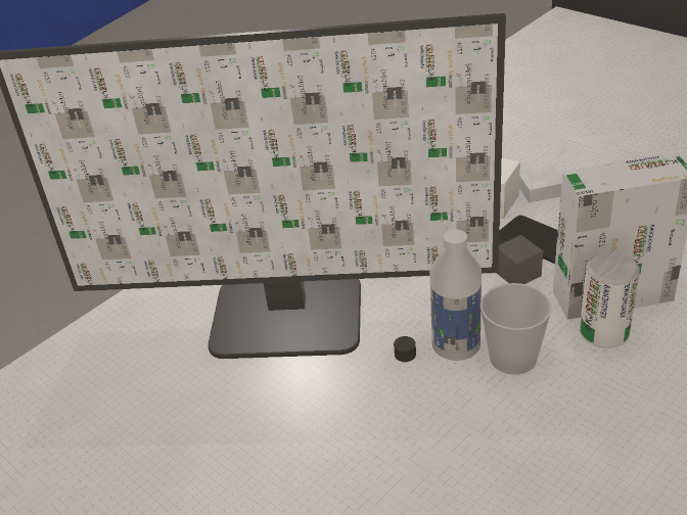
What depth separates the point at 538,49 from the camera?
6.347 ft

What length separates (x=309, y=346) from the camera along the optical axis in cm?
126.5

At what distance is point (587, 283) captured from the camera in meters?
1.188

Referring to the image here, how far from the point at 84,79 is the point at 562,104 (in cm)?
99.5

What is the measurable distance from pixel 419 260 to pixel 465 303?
11.1 centimetres

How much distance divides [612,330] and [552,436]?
0.595 feet

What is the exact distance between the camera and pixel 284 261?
1259 millimetres

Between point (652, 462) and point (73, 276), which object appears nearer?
point (652, 462)

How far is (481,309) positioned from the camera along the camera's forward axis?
1172mm

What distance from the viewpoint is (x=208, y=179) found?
1175 mm

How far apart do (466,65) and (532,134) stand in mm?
642

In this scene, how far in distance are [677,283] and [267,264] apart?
0.577 m

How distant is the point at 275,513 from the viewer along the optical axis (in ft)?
3.487

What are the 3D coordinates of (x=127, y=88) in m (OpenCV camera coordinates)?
(-0.267, -0.209, 1.094)

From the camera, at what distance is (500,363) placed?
3.934ft

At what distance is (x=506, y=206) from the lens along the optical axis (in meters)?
1.473

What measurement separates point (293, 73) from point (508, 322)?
452 millimetres

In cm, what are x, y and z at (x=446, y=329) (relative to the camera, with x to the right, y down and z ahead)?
(13.8, 9.7, 120.3)

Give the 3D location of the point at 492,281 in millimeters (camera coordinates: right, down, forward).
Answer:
(225, 36, 1357)
